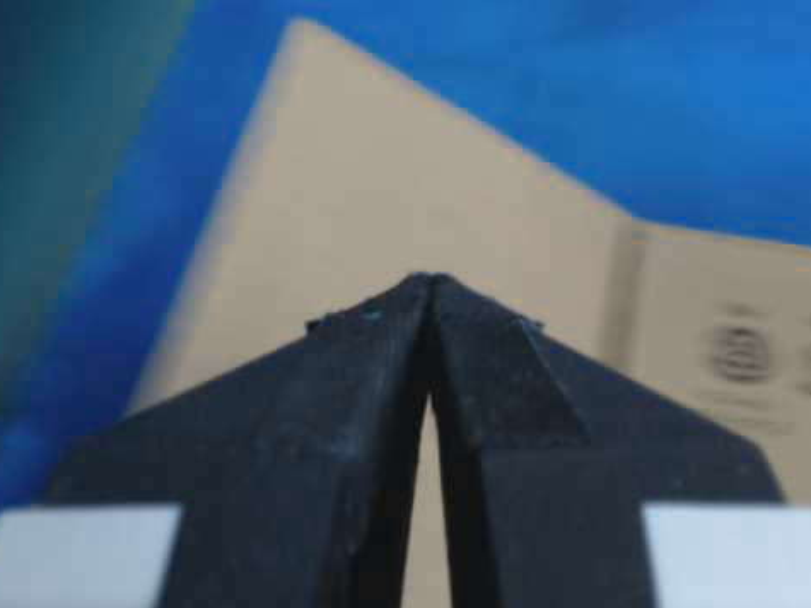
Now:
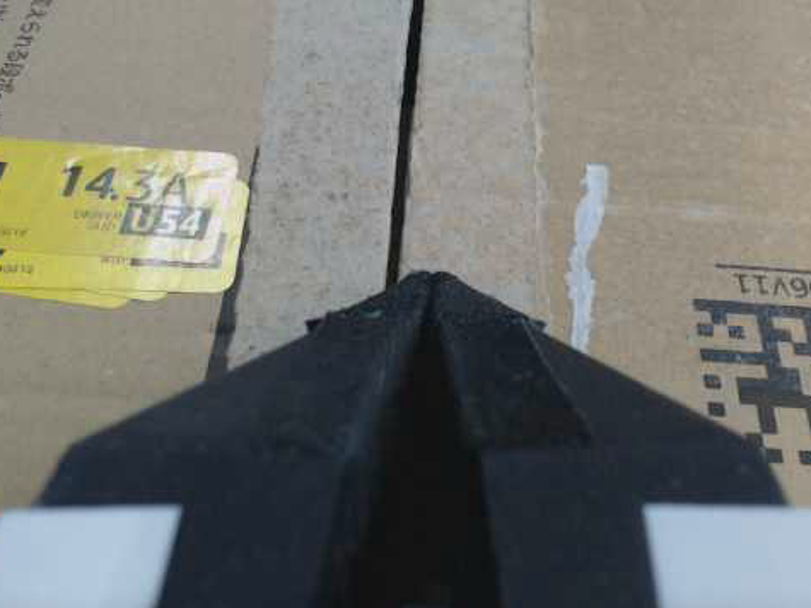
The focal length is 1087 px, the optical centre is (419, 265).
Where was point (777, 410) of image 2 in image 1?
out of view
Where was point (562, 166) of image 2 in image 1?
out of view
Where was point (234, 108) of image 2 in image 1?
out of view
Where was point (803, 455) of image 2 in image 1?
out of view
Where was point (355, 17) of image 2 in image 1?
out of view
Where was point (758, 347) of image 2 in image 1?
out of view
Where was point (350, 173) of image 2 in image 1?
out of view
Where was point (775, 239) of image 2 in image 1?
out of view
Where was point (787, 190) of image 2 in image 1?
out of view
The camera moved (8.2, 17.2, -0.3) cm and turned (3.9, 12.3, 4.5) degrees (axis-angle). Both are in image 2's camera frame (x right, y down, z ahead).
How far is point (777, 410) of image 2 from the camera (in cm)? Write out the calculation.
In image 1: out of view, so can't triangulate
Estimated depth ~ 16.8 cm
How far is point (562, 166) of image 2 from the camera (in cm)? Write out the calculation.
In image 1: out of view, so can't triangulate
Estimated depth ~ 18.4 cm
